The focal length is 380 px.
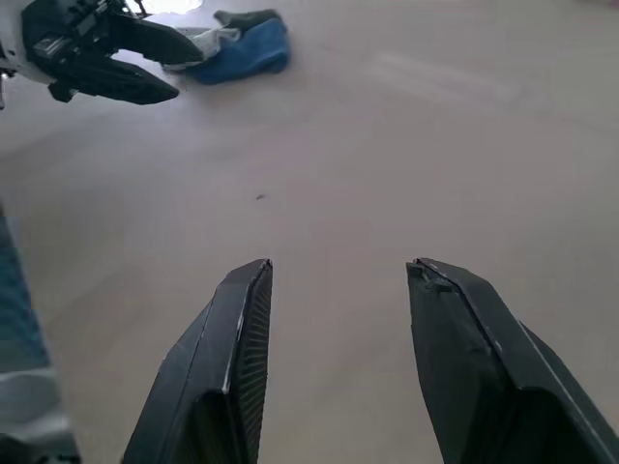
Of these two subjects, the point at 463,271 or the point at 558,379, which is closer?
the point at 558,379

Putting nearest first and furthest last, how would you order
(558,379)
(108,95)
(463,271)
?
1. (558,379)
2. (463,271)
3. (108,95)

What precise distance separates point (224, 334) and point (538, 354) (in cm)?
5.2

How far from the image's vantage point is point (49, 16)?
10.74 inches

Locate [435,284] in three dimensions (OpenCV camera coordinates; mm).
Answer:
(27, 11, 78)

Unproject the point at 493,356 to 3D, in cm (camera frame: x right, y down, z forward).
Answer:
(3.0, 2.0, 6.0)

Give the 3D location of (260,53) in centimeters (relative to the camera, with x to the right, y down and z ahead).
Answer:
(-5.0, -20.5, 43.1)

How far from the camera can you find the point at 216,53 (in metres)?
0.44

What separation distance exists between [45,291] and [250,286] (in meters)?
0.28

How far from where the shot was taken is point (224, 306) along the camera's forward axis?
0.237 feet

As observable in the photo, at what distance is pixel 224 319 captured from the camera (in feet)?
0.23

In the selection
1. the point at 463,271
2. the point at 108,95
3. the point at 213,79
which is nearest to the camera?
the point at 463,271

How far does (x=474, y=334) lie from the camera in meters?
0.06

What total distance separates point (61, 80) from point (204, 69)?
19.3 centimetres

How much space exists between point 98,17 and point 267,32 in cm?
20.0

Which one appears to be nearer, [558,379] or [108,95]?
[558,379]

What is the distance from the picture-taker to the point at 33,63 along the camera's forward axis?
0.28 m

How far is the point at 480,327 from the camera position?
65mm

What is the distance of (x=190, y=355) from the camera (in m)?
0.06

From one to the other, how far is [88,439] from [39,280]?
0.15 metres

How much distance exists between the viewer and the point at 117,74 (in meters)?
0.28

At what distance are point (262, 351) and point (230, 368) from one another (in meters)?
0.02

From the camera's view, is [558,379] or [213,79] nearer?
[558,379]
